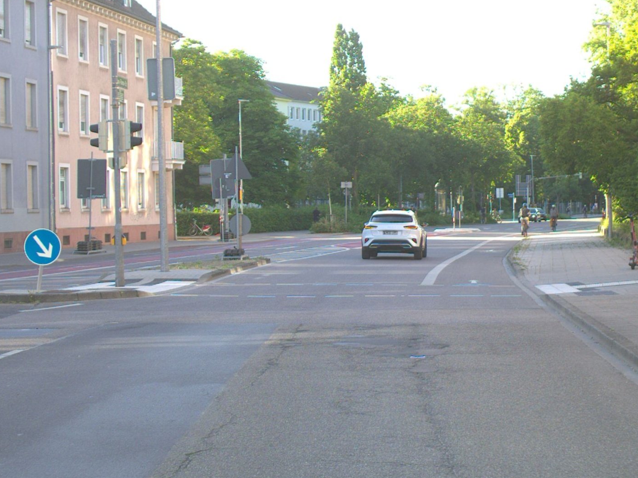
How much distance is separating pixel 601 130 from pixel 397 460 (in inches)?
1719

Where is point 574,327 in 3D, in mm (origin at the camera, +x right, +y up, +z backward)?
(3223, -1111, -19712)

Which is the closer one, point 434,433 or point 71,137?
point 434,433

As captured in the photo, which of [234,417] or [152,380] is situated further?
[152,380]

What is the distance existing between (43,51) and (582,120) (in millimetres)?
24620

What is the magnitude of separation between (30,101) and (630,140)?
24990 mm

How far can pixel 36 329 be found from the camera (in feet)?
65.1

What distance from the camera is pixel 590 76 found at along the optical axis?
57.4m

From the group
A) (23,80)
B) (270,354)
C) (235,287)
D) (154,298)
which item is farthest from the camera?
(23,80)

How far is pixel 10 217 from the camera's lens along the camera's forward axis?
61505 millimetres

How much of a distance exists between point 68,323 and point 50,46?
47.2 meters

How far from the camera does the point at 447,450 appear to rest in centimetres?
1004

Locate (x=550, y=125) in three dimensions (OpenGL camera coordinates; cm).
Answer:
(773, 377, -5211)

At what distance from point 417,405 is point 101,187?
53.2m

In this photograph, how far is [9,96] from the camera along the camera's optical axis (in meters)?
61.6

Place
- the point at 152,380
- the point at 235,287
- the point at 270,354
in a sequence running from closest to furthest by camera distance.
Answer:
1. the point at 152,380
2. the point at 270,354
3. the point at 235,287

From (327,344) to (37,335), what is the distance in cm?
361

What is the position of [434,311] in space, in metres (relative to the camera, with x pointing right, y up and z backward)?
(1.65, -1.04, -22.44)

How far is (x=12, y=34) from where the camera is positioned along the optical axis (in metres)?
62.0

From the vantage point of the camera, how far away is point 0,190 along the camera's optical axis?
60.6 m

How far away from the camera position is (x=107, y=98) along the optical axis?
73.2m

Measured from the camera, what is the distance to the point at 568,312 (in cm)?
2234

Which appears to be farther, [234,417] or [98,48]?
[98,48]
